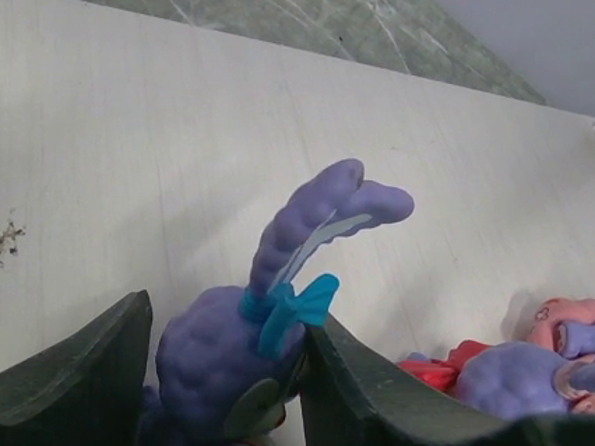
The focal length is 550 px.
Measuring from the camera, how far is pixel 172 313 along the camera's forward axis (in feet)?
0.52

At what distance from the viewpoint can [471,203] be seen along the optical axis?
0.26 m

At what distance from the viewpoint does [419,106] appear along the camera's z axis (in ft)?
0.92

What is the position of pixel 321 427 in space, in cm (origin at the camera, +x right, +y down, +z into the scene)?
(0.5, 3.8, 10.2)

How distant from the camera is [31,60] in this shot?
0.597ft

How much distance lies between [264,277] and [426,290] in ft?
0.42

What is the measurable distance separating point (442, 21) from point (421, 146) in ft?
0.93

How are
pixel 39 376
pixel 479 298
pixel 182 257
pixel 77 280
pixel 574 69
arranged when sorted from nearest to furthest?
pixel 39 376
pixel 77 280
pixel 182 257
pixel 479 298
pixel 574 69

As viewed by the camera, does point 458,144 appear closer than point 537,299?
No

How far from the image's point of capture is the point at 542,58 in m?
0.52

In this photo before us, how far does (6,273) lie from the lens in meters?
0.14

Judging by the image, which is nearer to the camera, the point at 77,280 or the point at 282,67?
the point at 77,280

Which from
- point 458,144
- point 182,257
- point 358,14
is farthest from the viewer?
point 358,14

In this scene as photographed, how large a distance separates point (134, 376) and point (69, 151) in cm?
8.1

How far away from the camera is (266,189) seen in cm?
20.3

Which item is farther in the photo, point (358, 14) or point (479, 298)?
point (358, 14)

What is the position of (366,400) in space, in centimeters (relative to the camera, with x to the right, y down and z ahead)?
(1.0, 2.6, 8.0)

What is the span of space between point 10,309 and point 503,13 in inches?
20.13

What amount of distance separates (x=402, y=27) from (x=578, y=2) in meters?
0.16

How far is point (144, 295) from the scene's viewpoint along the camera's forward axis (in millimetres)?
149

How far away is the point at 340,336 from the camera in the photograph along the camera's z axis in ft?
0.37

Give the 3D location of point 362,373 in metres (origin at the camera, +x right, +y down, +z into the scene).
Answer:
(0.011, 0.025, 0.092)

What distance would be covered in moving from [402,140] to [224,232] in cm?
11.3
